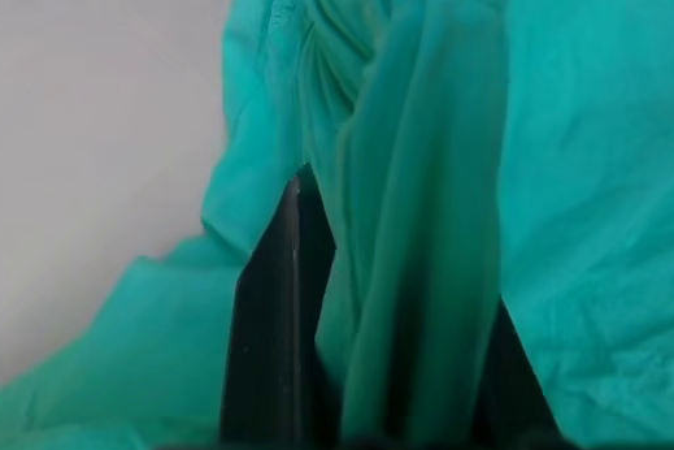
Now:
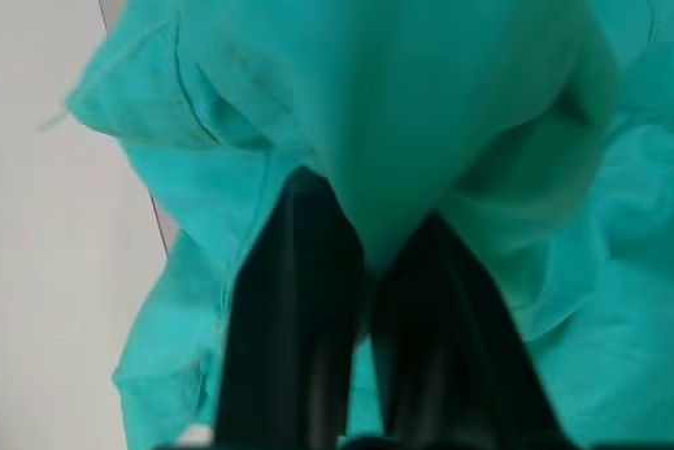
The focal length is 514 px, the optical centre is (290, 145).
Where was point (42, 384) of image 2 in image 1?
out of view
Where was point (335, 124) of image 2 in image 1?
moved
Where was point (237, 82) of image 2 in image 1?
moved
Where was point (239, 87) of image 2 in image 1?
moved
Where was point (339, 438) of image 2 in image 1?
on the gripper
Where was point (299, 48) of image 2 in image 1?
moved
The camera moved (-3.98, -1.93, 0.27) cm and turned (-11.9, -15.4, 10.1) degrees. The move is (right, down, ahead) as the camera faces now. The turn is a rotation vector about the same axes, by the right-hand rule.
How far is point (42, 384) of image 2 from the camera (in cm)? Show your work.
Match in image 1: out of view, so can't triangulate
Estimated depth ~ 30.6 cm
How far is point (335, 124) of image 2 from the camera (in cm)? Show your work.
Match in image 1: it moved, so can't triangulate
Estimated depth ~ 6.2 cm
